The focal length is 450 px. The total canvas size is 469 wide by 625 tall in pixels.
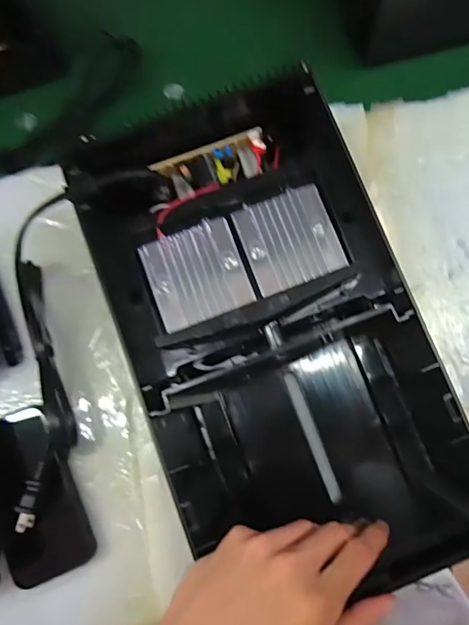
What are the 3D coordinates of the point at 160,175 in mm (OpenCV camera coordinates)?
(-51, -106, 363)

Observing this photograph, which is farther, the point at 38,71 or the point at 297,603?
the point at 38,71

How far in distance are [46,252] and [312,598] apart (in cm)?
38.3

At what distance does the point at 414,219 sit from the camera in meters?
0.430

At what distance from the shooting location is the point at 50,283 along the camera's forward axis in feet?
1.548

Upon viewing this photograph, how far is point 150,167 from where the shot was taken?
1.193 feet

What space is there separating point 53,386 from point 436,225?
39.8cm

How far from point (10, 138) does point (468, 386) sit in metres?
0.542

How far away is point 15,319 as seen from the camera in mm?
478

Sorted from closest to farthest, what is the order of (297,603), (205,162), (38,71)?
(297,603)
(205,162)
(38,71)

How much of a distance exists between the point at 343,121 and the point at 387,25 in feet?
0.298

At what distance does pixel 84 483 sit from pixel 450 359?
362mm

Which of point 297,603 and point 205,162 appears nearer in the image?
point 297,603

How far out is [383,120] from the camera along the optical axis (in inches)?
17.50

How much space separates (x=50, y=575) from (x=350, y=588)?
0.290 m

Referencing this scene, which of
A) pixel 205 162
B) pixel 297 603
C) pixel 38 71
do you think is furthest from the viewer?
pixel 38 71

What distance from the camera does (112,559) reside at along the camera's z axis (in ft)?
1.395

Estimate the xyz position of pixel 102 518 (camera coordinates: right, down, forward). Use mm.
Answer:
(-112, 188, 430)

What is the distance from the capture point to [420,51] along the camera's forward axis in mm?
450

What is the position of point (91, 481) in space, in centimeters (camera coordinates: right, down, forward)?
(-12.4, 15.6, 43.8)

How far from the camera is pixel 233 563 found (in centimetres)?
25.3

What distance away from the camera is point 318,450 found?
40.8 cm
